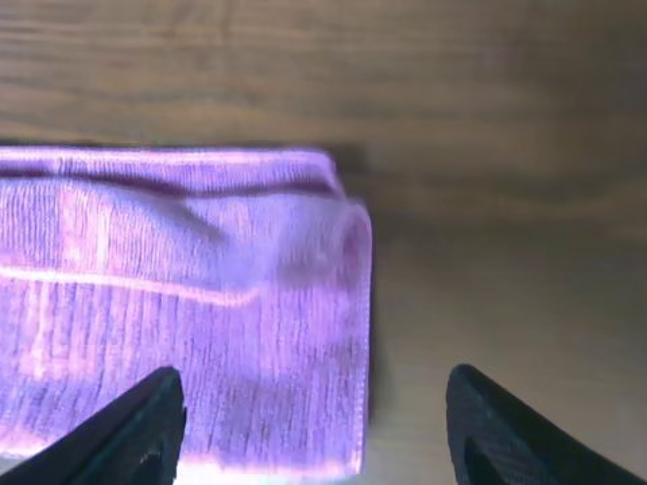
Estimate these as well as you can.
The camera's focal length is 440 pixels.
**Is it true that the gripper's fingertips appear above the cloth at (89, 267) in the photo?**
no

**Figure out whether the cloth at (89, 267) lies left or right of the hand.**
left

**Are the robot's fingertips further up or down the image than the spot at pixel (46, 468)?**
up

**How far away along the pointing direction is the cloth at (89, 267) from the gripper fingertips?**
91 mm

